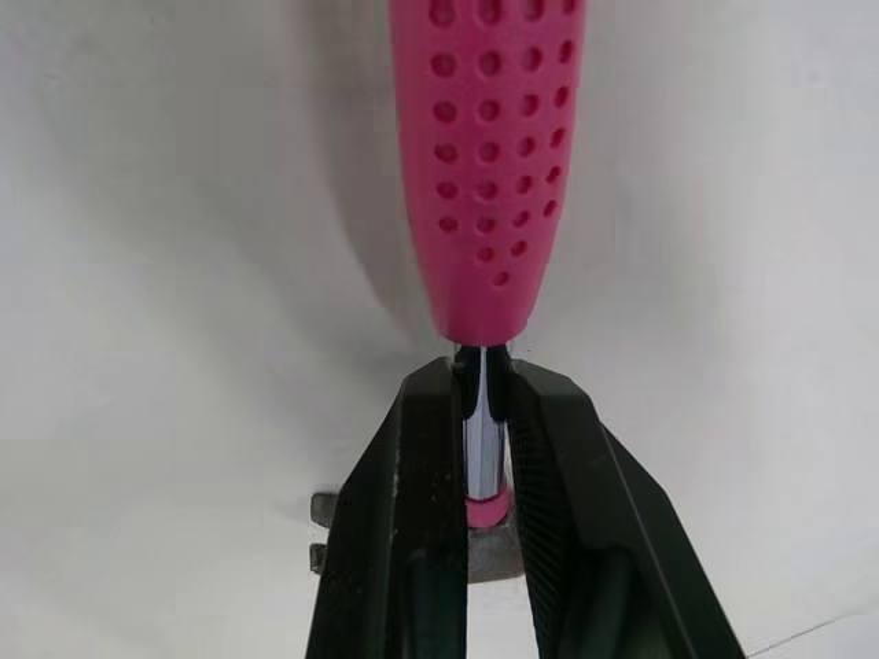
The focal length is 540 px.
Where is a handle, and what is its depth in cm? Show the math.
Location: (486, 164)
Opposite edges: (403, 173), (567, 173)
Apparent size = 567 - 403 = 164 px
Physical size: about 2.1 cm
Distance from the camera = focal length * physical size / apparent size = 540 * 2.1 / 164 = 6.9 cm
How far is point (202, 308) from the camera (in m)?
0.091
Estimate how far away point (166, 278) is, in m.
0.087
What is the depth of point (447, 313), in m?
0.084
